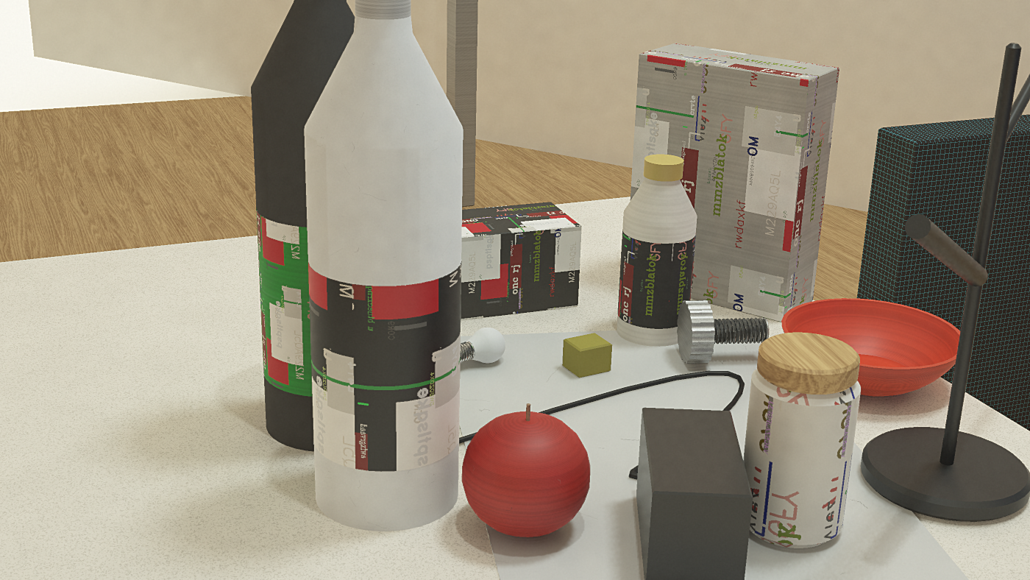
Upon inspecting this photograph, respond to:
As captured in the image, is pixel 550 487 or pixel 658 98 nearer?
pixel 550 487

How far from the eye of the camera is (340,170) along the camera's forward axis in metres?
0.72

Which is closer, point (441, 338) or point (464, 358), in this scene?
point (441, 338)

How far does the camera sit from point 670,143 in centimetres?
112.2

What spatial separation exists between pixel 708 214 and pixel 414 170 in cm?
45.7

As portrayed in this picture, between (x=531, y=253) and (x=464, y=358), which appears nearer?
(x=464, y=358)

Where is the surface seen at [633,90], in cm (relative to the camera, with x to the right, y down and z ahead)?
(39.0, -65.9, 444.1)

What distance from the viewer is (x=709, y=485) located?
726 mm

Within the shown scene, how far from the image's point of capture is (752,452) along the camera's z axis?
778mm

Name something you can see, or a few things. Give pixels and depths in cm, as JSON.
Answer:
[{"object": "bottle", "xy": [385, 280], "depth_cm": 73.6}, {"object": "bowl", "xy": [882, 341], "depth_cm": 104.3}]

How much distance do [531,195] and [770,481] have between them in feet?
11.37

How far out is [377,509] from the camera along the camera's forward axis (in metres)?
0.79

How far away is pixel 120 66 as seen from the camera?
223.12 inches

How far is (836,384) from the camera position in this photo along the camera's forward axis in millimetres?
745

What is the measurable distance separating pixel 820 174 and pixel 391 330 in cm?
49.3

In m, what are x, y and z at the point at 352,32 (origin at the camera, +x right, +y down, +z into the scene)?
(-0.098, -0.156, 0.813)

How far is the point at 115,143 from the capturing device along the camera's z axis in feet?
15.25

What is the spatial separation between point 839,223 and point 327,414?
3438 mm
